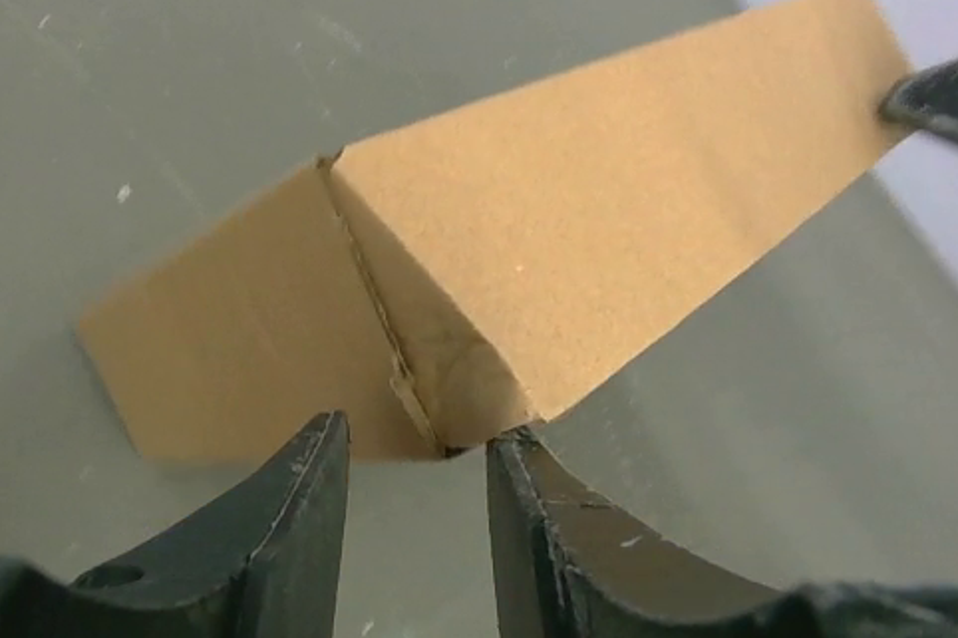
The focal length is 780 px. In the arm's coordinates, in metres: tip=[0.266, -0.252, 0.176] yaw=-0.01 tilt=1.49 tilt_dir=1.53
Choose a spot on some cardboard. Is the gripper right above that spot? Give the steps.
Cardboard: at (440, 283)
Spot straight below the gripper: (412, 429)
Offset right in the image ~ -0.006 m (as if seen from straight overhead; perspective puts the point's pixel right of the landing spot)
Offset up in the image ~ 0.015 m
Image right, in the arm's axes = (cos(yaw), sin(yaw)) = (cos(-0.01), sin(-0.01)) = (1.000, -0.010)
Image up, in the arm's axes = (-sin(yaw), cos(yaw)) = (0.010, 1.000)
Move = offset right * image right + offset up * image up = -0.006 * (1.000, -0.010) + 0.015 * (0.010, 1.000) = (-0.006, 0.015) m
New position = tip + move = (0.266, -0.252) + (-0.006, 0.015) = (0.260, -0.237) m
Length of the move = sqrt((-0.006)**2 + 0.015**2) = 0.016 m
Lined up (within 0.02 m)? 0.016 < 0.02, so yes
